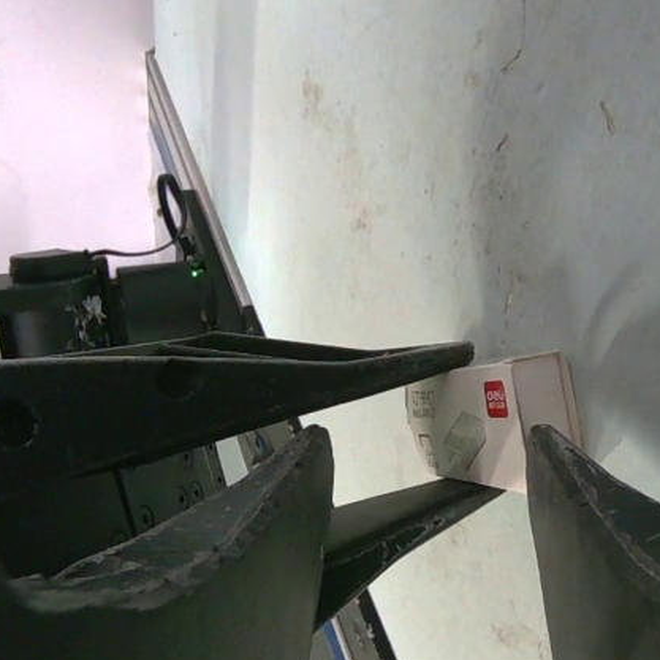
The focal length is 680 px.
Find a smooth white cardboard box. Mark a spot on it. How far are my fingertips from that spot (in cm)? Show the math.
Where the fingertips would meet: pixel (426, 436), depth ~ 14.9 cm
Smooth white cardboard box: pixel (472, 409), depth ~ 16.9 cm
Forward = object depth - fingertip depth = 16.9 - 14.9 = 2.0 cm
Right of the fingertips ~ 1.1 cm
Down from the fingertips ~ -0.4 cm
Straight-line distance = sqrt(forward**2 + right**2 + down**2) = sqrt(2.0**2 + 1.1**2 + (-0.4)**2) = 2.3 cm
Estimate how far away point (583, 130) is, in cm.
14.1
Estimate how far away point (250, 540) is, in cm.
8.4
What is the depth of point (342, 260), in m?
0.274
